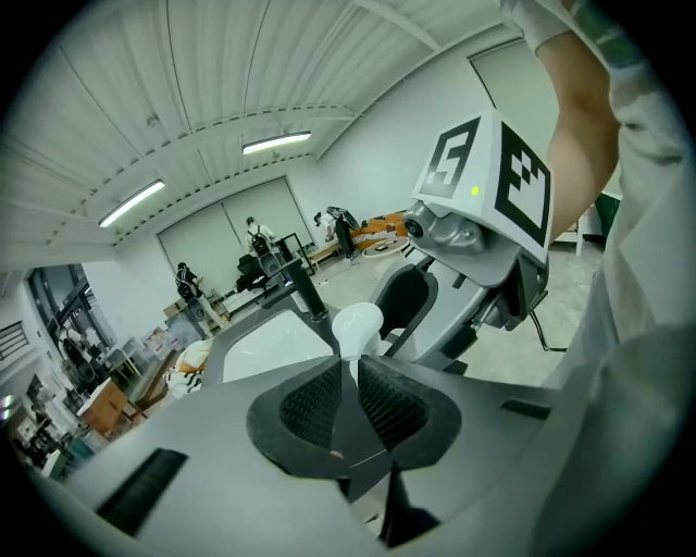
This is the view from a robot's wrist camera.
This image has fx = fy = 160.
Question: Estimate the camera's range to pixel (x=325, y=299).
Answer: approx. 2.61 m

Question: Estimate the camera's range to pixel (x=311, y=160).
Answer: approx. 4.44 m

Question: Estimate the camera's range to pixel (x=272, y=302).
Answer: approx. 0.44 m

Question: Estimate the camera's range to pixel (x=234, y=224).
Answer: approx. 3.69 m

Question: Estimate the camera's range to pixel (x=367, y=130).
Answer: approx. 2.84 m

